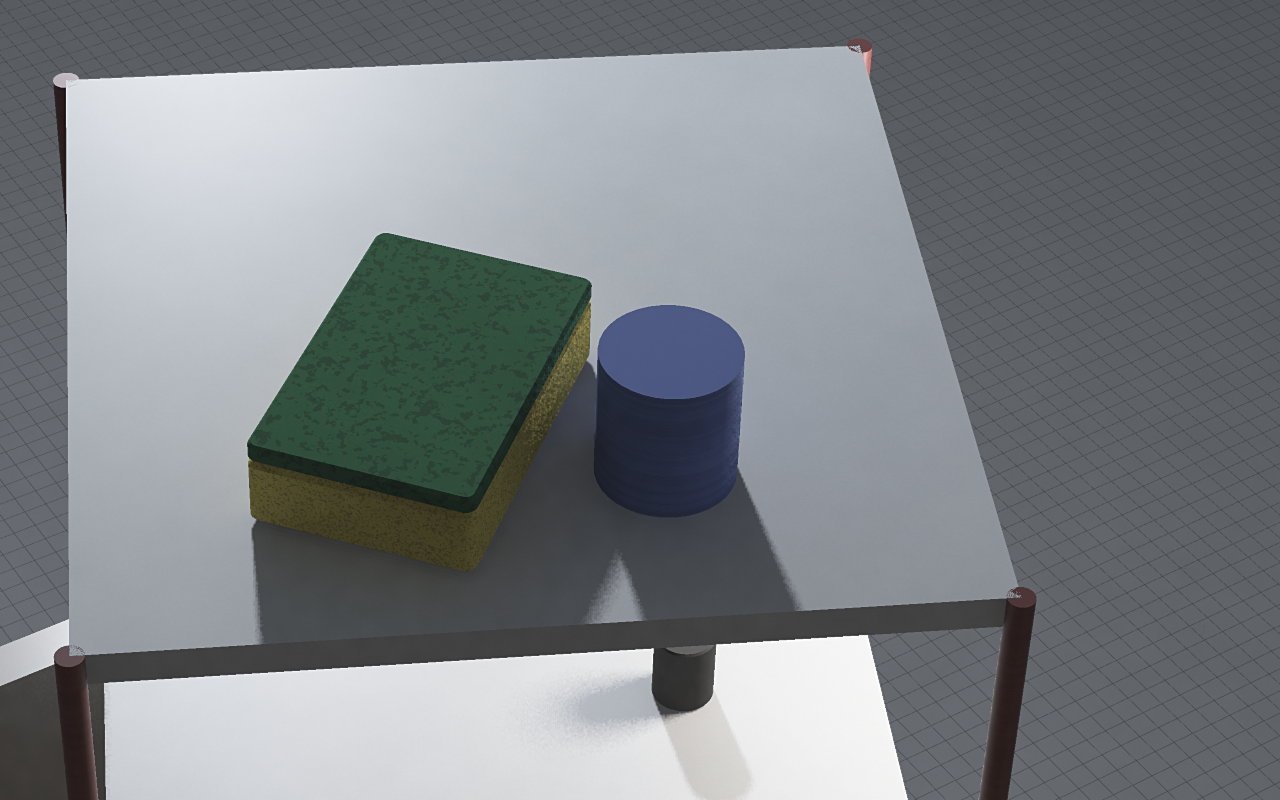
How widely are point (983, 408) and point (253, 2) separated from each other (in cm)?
84.3

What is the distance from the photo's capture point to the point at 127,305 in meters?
1.095

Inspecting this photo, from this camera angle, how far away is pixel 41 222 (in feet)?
10.119

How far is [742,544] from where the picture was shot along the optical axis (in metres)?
1.023

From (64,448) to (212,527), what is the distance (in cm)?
187.4

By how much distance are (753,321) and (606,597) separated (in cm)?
13.1

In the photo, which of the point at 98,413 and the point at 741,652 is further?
the point at 741,652

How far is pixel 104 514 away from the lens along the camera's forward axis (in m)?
1.023

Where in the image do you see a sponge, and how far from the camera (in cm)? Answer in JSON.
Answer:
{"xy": [421, 401], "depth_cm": 102.1}

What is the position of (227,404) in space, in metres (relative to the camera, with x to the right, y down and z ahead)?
(-0.121, 0.001, 1.061)

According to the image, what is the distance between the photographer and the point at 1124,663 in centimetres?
272.0

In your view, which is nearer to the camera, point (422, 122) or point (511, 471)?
point (511, 471)

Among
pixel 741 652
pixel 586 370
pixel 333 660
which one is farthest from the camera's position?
pixel 741 652

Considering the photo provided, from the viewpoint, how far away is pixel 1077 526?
9.302 feet

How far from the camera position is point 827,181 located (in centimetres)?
115.4

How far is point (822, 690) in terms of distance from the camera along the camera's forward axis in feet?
4.060

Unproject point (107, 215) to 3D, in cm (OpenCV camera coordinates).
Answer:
(-16.6, -5.8, 112.8)

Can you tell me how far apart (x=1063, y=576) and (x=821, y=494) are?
1776 mm
